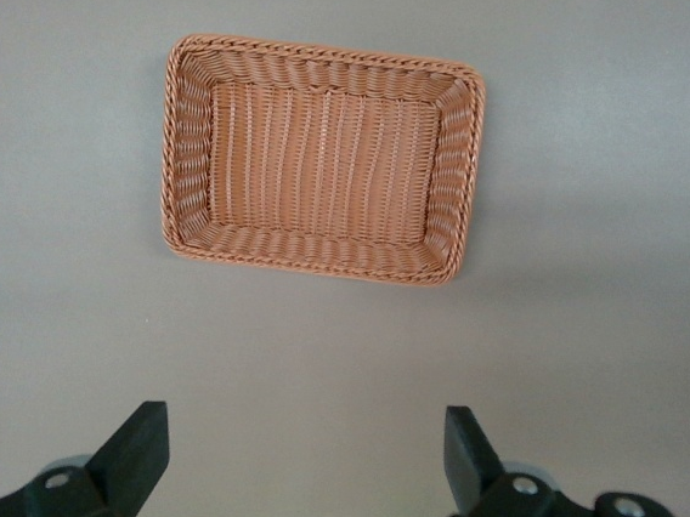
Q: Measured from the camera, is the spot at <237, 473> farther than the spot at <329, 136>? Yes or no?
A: Yes
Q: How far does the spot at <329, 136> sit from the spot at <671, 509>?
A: They're about 68.7 cm apart.
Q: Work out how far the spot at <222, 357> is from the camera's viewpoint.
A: Approximately 62.3 cm.
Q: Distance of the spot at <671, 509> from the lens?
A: About 65.8 cm from the camera.
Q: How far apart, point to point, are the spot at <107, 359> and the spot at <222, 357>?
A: Close to 15.7 cm.
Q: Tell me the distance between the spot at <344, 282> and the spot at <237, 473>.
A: It comes to 31.4 cm.
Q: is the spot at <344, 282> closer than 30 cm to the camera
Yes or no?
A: No
